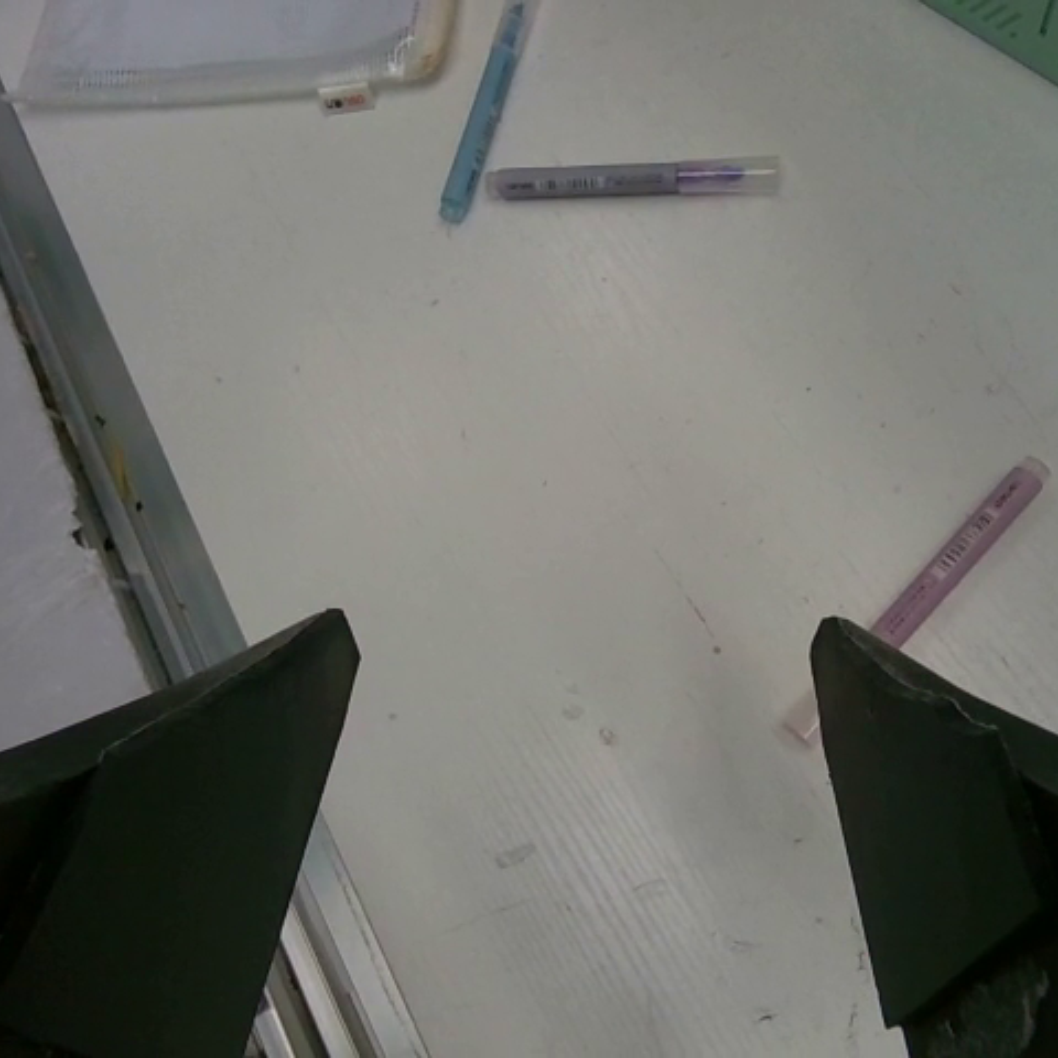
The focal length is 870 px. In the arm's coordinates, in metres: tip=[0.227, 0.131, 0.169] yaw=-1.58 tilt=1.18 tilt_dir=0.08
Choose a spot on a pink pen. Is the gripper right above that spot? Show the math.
Pink pen: pixel (973, 541)
Spot straight below the gripper: (687, 715)
Gap right in the image ≈ 0.096 m
Gap up in the image ≈ 0.054 m
Image right, in the arm's axes = (cos(yaw), sin(yaw)) = (cos(-1.58), sin(-1.58)) = (-0.009, -1.000)
Image up, in the arm's axes = (-sin(yaw), cos(yaw)) = (1.000, -0.009)
Move = gap right * image right + gap up * image up = 0.096 * (-0.009, -1.000) + 0.054 * (1.000, -0.009) = (0.053, -0.096) m
New position = tip + move = (0.227, 0.131) + (0.053, -0.096) = (0.280, 0.035) m
Length of the move = sqrt(0.053^2 + (-0.096)^2) = 0.110 m
Lined up (within 0.02 m)? 0.110 >= 0.02, so no
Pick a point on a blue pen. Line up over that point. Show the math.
Blue pen: pixel (488, 109)
Spot straight below the gripper: (687, 715)
Gap right in the image ≈ -0.080 m
Gap up in the image ≈ 0.253 m
Image right, in the arm's axes = (cos(yaw), sin(yaw)) = (cos(-1.58), sin(-1.58)) = (-0.009, -1.000)
Image up, in the arm's axes = (-sin(yaw), cos(yaw)) = (1.000, -0.009)
Move = gap right * image right + gap up * image up = -0.080 * (-0.009, -1.000) + 0.253 * (1.000, -0.009) = (0.254, 0.078) m
New position = tip + move = (0.227, 0.131) + (0.254, 0.078) = (0.481, 0.209) m
Length of the move = sqrt(0.254^2 + 0.078^2) = 0.266 m
Already lined up (within 0.02 m)? 0.266 >= 0.02, so no
